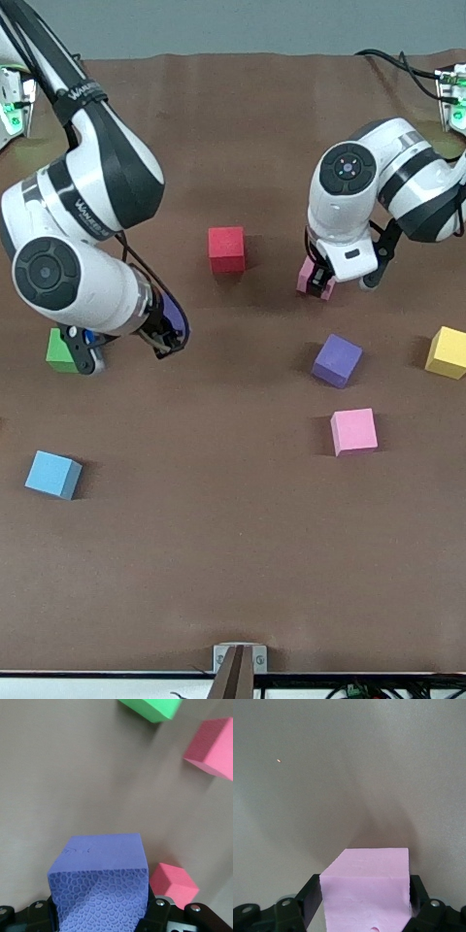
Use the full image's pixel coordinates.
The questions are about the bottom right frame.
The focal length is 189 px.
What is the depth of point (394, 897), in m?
0.121
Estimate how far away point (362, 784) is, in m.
0.175
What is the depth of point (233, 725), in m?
0.183
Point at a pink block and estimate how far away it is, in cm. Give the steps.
Pixel: (366, 893)
Edges: (321, 891), (409, 889)
Span in pixels = √((409 − 321)² + (891 − 889)²) = 88 px
Real span ≈ 5.9 cm
Depth = focal length × real span / span in pixels = 189 × 5.9 / 88 = 12.7 cm
